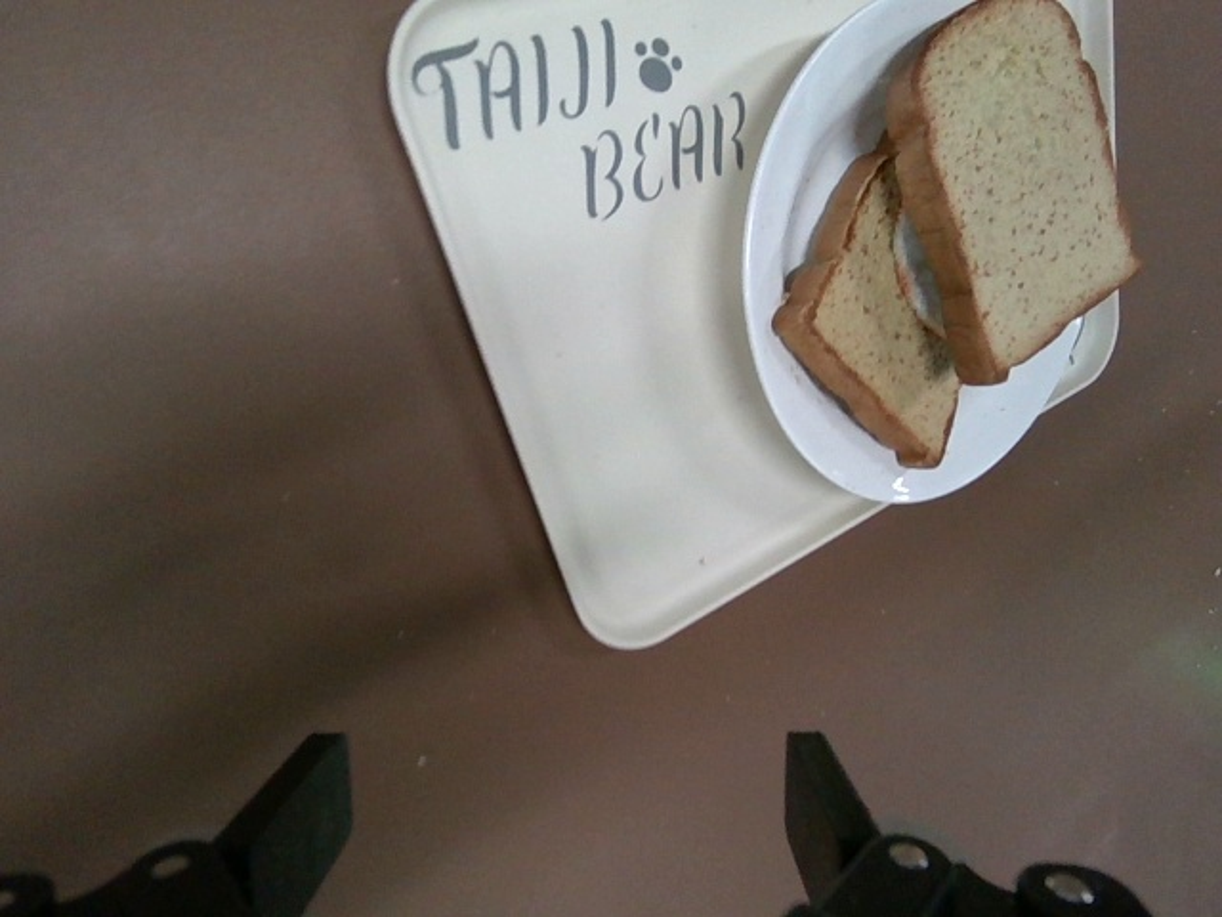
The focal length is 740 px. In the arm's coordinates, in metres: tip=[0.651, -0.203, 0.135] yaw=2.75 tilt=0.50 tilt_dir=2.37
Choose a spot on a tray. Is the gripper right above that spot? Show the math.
Tray: at (583, 138)
Spot straight below the gripper: (426, 547)
Gap right in the image ≈ 0.071 m
Gap up in the image ≈ 0.150 m
Image right, in the arm's axes = (cos(yaw), sin(yaw)) = (cos(2.75), sin(2.75)) = (-0.924, 0.382)
Image up, in the arm's axes = (-sin(yaw), cos(yaw)) = (-0.382, -0.924)
Move = gap right × image right + gap up × image up = 0.071 × (-0.924, 0.382) + 0.150 × (-0.382, -0.924) = (-0.123, -0.111) m
Goal = tip + move = (0.651, -0.203) + (-0.123, -0.111) = (0.528, -0.314) m
Distance to move = √((-0.123)² + (-0.111)²) = 0.166 m
Lined up (within 0.02 m)? 0.166 ≥ 0.02, so no
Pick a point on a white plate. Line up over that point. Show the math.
White plate: at (829, 115)
Spot straight below the gripper: (426, 547)
Gap right in the image ≈ 0.177 m
Gap up in the image ≈ 0.161 m
Image right, in the arm's axes = (cos(yaw), sin(yaw)) = (cos(2.75), sin(2.75)) = (-0.924, 0.382)
Image up, in the arm's axes = (-sin(yaw), cos(yaw)) = (-0.382, -0.924)
Move = gap right × image right + gap up × image up = 0.177 × (-0.924, 0.382) + 0.161 × (-0.382, -0.924) = (-0.225, -0.081) m
Goal = tip + move = (0.651, -0.203) + (-0.225, -0.081) = (0.426, -0.284) m
Distance to move = √((-0.225)² + (-0.081)²) = 0.239 m
Lined up already (within 0.02 m)? 0.239 ≥ 0.02, so no
